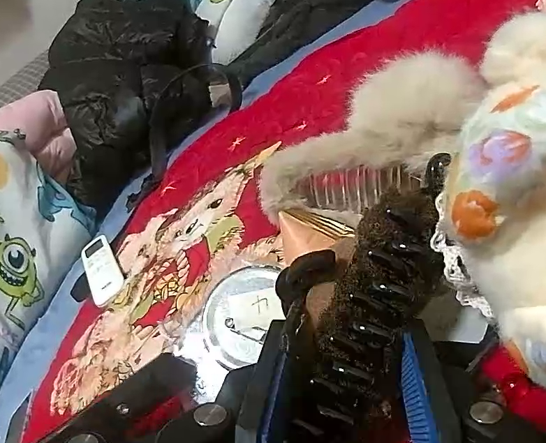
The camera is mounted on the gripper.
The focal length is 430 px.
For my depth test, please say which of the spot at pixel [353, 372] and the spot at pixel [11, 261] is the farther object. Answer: The spot at pixel [11, 261].
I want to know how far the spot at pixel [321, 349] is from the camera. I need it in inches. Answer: About 4.2 inches.
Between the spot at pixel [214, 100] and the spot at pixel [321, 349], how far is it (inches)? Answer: About 34.5 inches.
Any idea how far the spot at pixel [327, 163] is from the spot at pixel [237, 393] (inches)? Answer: About 3.6 inches.
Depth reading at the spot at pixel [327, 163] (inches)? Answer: About 6.1 inches.
